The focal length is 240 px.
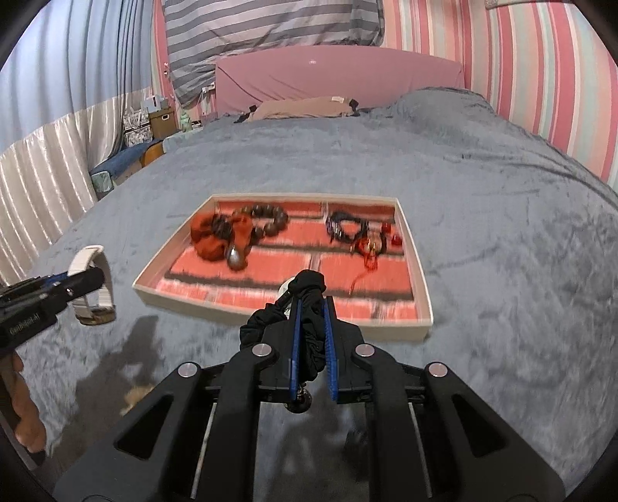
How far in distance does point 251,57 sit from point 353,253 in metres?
1.890

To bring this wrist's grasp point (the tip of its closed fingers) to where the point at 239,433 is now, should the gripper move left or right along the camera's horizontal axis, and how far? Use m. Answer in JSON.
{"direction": "left", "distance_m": 0.017}

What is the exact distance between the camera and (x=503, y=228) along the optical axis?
0.321m

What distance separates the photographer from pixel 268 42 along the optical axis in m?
1.332

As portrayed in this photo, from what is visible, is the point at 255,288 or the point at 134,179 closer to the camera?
the point at 255,288

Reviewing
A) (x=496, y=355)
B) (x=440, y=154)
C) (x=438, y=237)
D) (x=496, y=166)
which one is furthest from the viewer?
(x=440, y=154)

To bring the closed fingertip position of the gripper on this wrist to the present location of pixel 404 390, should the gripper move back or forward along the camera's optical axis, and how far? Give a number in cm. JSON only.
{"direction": "back", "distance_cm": 7.7}

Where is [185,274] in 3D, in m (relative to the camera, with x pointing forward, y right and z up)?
(0.294, -0.169, -0.040)

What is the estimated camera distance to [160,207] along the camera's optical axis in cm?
47.1

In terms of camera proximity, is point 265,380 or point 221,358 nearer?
point 265,380

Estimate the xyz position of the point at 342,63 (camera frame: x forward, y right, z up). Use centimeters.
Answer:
(137.0, 24.2, 133.9)

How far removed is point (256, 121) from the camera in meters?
1.280

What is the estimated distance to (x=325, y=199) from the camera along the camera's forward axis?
390 mm

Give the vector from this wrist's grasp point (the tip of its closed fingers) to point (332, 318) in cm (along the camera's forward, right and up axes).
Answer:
(-3.6, 0.8, 0.7)

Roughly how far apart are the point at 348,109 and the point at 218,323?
156.5cm

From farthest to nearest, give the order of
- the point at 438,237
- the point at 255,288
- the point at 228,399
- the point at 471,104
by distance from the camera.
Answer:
the point at 471,104
the point at 438,237
the point at 255,288
the point at 228,399

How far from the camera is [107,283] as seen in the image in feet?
0.522

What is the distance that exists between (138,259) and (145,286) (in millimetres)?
135

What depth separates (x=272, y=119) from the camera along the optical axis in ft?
4.222

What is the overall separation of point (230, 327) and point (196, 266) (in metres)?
0.125

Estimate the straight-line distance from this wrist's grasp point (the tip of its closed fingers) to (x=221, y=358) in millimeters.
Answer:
130

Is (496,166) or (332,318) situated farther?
(496,166)

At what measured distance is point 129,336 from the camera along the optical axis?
21.0 cm

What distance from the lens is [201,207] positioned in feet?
1.245

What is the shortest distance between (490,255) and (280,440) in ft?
1.173

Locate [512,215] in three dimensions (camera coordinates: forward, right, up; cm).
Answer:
(33.5, 39.4, 5.9)

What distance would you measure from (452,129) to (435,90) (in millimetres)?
857
